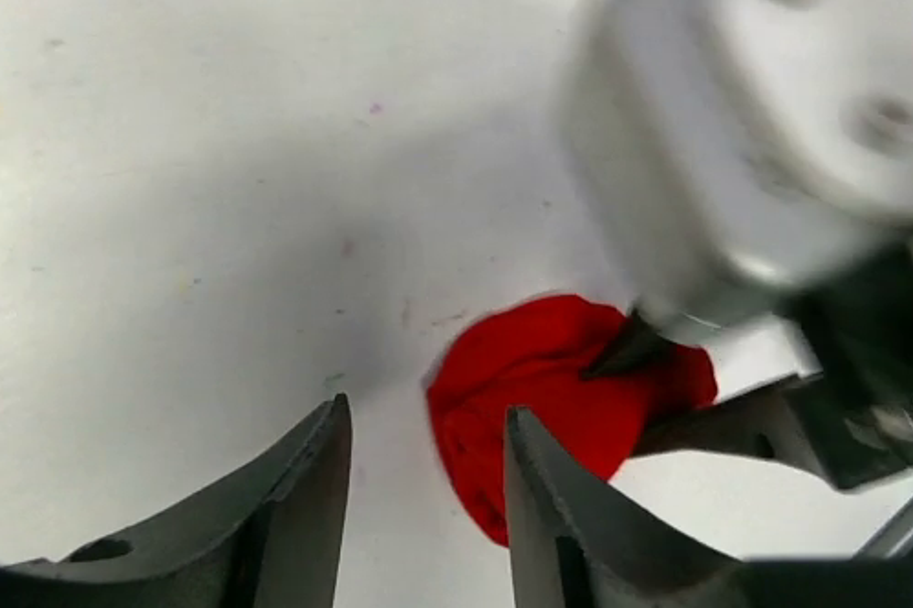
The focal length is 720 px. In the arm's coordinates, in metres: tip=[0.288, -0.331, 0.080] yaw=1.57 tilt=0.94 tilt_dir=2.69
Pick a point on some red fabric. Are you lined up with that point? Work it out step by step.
Red fabric: pixel (524, 356)
Where the gripper would land, going straight down: (314, 379)
Offset right in the image ≈ 0.066 m
Offset up in the image ≈ 0.005 m
Image right, in the arm's axes = (cos(yaw), sin(yaw)) = (cos(1.57), sin(1.57)) = (0.001, 1.000)
Image up, in the arm's axes = (-sin(yaw), cos(yaw)) = (-1.000, 0.001)
Move = offset right · image right + offset up · image up = 0.066 · (0.001, 1.000) + 0.005 · (-1.000, 0.001) = (-0.005, 0.066) m
Target = tip + move = (0.288, -0.331) + (-0.005, 0.066) = (0.283, -0.265) m
Distance to move = √((-0.005)² + 0.066²) = 0.066 m
Lined up (within 0.02 m)? 0.066 ≥ 0.02, so no
